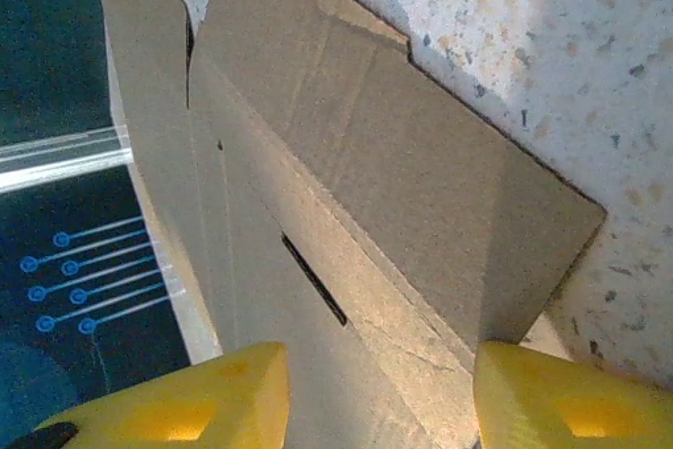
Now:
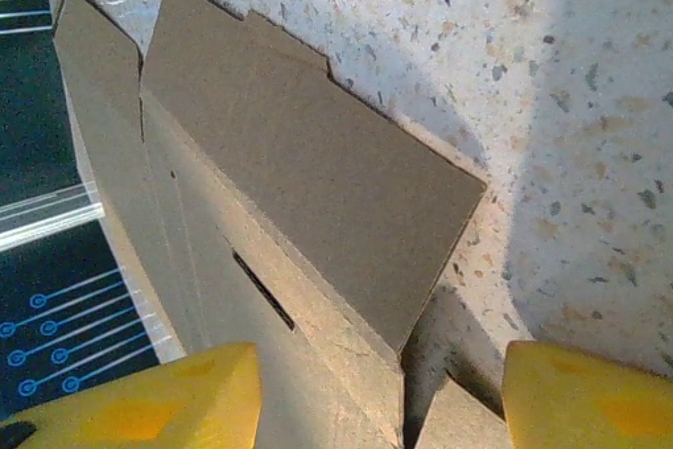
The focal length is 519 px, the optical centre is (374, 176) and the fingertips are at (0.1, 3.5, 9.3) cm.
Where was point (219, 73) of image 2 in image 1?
[283, 43]
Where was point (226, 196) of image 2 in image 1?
[293, 179]
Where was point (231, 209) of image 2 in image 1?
[296, 194]
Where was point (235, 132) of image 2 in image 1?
[305, 112]
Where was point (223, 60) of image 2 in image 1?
[287, 28]
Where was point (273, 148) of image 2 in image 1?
[349, 135]
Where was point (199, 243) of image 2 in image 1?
[242, 219]
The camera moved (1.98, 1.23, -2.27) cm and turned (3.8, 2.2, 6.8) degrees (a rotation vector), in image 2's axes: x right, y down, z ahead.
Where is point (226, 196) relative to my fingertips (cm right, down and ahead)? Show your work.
Match in image 1: (293, 179)
Lens distortion: small
Without the rotation = (293, 179) rotated by (-3.8, -2.2, -6.8) degrees = (275, 224)
Shift in x = 275 - 226 = 49 px
Pixels from centre = 275 - 374 = -99 px
Depth = (focal length * move right - pixels from centre * move ahead) / shift = (519 * 1.98 - (-99) * (-2.27)) / 49 = (1027.62 - 224.73) / 49 = 802.89 / 49 = 16.4 cm
Right of the camera = (x - centre x) * depth / focal length = (226 - 374) * 16.4 / 519 = -4.7 cm
Down from the camera = (y - centre y) * depth / focal length = (196 - 176) * 16.4 / 519 = 0.6 cm
Offset = (right, down, depth) - fingertips = (-4.7, 0.6, 16.4) - (0.1, 3.5, 9.3) = (-4.8, -2.9, 7.1) cm
If I closed now, would that point be between the fingertips? no
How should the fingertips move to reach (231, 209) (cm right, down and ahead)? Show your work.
Match in image 1: (296, 194)
Lens distortion: small
Without the rotation = (296, 194) rotated by (-3.8, -2.2, -6.8) degrees = (280, 239)
Shift in x = 280 - 231 = 49 px
Pixels from centre = 280 - 374 = -94 px
Depth = (focal length * move right - pixels from centre * move ahead) / shift = (519 * 1.98 - (-94) * (-2.27)) / 49 = (1027.62 - 213.38) / 49 = 814.24 / 49 = 16.6 cm
Right of the camera = (x - centre x) * depth / focal length = (231 - 374) * 16.6 / 519 = -4.6 cm
Down from the camera = (y - centre y) * depth / focal length = (209 - 176) * 16.6 / 519 = 1.1 cm
Offset = (right, down, depth) - fingertips = (-4.6, 1.1, 16.6) - (0.1, 3.5, 9.3) = (-4.7, -2.4, 7.3) cm
If I closed now, would that point be between the fingertips? no
